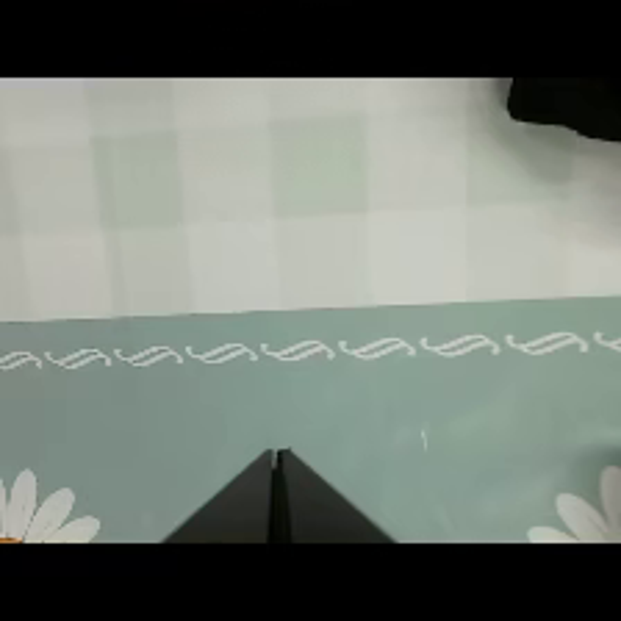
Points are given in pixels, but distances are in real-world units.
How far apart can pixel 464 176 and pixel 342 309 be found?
76 mm

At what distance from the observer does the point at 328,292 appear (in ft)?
0.945

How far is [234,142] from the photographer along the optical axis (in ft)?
0.912

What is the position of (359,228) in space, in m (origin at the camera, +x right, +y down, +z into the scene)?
(0.039, -0.051, 0.279)

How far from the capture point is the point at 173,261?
11.66 inches

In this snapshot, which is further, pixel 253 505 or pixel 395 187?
pixel 395 187

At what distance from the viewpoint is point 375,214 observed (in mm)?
277

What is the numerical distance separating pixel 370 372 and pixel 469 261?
66mm

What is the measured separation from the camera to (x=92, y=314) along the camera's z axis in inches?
12.19

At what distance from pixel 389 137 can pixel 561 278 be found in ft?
0.310

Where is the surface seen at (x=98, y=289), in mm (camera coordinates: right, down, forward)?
(-82, -27, 306)

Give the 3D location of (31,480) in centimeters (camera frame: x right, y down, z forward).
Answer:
(-12.7, 7.3, 33.9)

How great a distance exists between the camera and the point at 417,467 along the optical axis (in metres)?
0.300

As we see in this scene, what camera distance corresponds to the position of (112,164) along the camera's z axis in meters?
0.289

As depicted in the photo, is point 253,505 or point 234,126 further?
point 234,126

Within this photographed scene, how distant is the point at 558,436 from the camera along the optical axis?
28.5 cm

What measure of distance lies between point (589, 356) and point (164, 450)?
20.3 cm

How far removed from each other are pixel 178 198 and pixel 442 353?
138 mm

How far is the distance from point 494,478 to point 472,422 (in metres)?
0.029

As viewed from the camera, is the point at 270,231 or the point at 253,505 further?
the point at 270,231

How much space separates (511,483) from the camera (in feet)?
0.962
